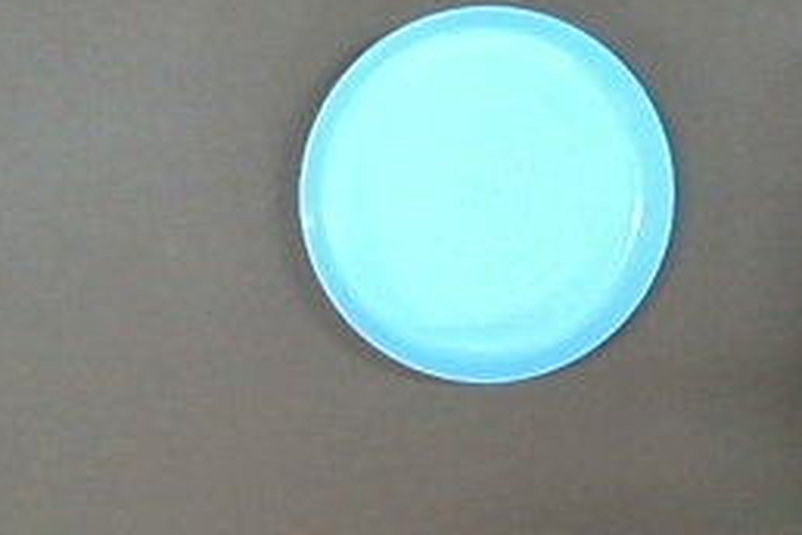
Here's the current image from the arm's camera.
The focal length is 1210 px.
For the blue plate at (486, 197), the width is 18.8 cm.
